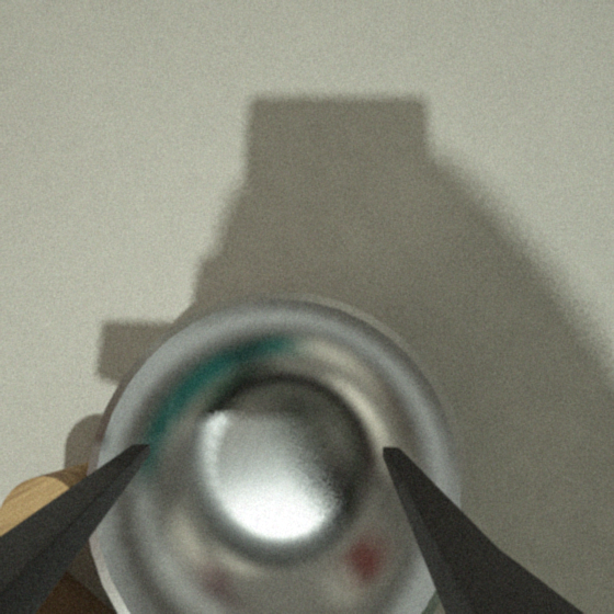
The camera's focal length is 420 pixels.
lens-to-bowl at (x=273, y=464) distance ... 171 millimeters
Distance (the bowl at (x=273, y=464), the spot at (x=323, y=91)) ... 178 millimeters
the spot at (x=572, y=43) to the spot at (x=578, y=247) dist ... 114 millimeters
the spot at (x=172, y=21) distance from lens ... 221 millimeters
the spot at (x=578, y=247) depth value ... 198 millimeters
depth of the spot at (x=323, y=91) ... 213 millimeters
